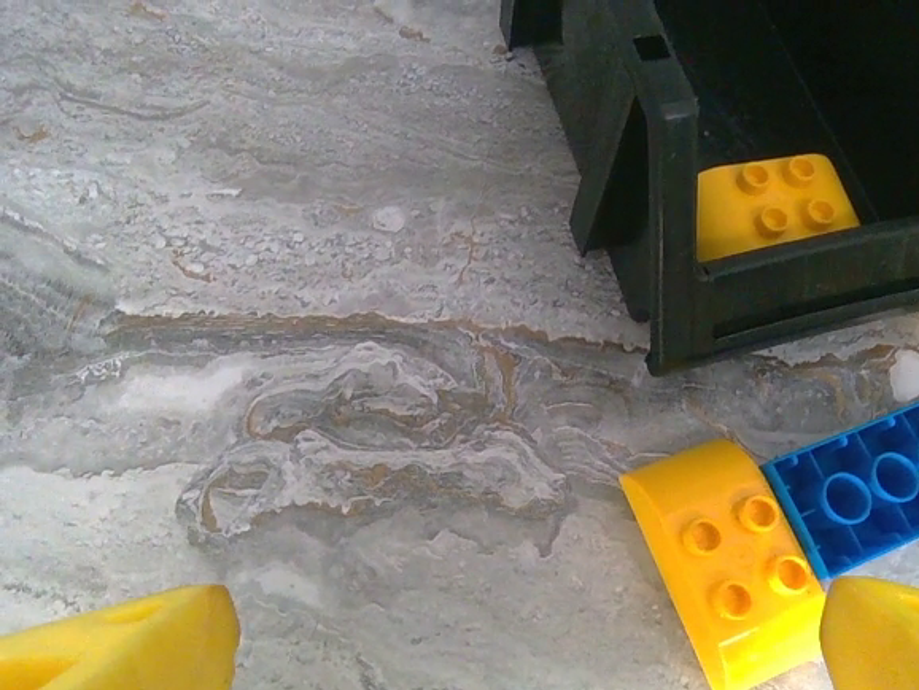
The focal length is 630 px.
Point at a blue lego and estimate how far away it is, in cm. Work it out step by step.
Location: (902, 476)
Edge pixels: (867, 425), (918, 536)
Size in the image = sqrt((918 - 867)**2 + (536 - 425)**2) = 122 px
True size ~ 3.1 cm
Depth = focal length * true size / size in the image = 630 * 3.1 / 122 = 16.0 cm
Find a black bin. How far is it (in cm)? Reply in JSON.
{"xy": [670, 88], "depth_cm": 13.1}
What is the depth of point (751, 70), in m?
0.239
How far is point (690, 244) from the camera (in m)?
0.145
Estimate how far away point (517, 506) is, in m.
0.176
